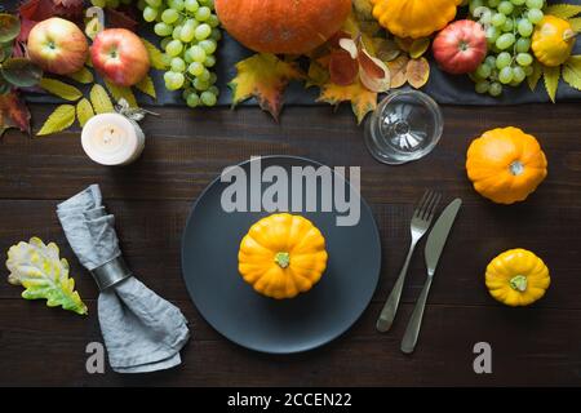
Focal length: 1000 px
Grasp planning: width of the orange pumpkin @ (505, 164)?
around 11 centimeters
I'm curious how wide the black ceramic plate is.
around 26 centimeters
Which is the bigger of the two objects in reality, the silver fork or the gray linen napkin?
the gray linen napkin
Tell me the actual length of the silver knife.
around 22 centimeters
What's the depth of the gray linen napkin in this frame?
around 135 centimeters
